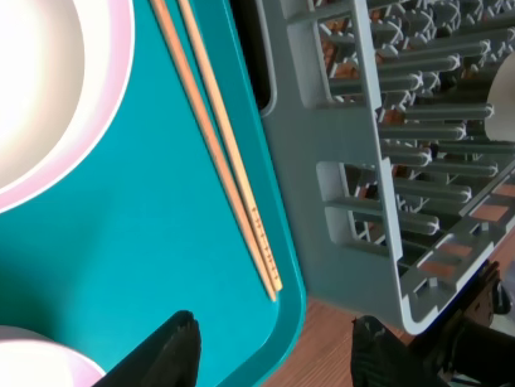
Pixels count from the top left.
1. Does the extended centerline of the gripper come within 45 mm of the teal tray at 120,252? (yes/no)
No.
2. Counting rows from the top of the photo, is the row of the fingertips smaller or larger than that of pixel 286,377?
Smaller.
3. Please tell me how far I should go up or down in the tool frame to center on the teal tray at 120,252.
Down 66 mm.
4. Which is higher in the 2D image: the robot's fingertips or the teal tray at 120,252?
The teal tray at 120,252.
